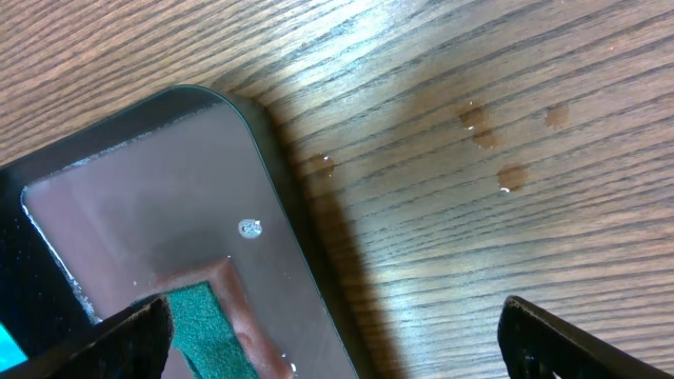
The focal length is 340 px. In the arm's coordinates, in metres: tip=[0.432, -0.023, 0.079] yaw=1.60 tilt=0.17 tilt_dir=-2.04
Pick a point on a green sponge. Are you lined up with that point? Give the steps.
Green sponge: pixel (204, 337)
Where the gripper would land: (359, 201)
Gap right in the picture ≈ -0.088 m
Gap up in the picture ≈ -0.086 m
Picture right, in the arm's axes = (cos(yaw), sin(yaw)) = (cos(1.60), sin(1.60)) = (-0.029, 1.000)
Picture up, in the arm's axes = (-sin(yaw), cos(yaw)) = (-1.000, -0.029)
Move = gap right * picture right + gap up * picture up = -0.088 * (-0.029, 1.000) + (-0.086) * (-1.000, -0.029) = (0.089, -0.086) m
New position = tip + move = (0.432, -0.023) + (0.089, -0.086) = (0.521, -0.109) m
Length of the move = sqrt(0.089^2 + (-0.086)^2) = 0.124 m
Lined up (within 0.02 m)? 0.124 >= 0.02, so no
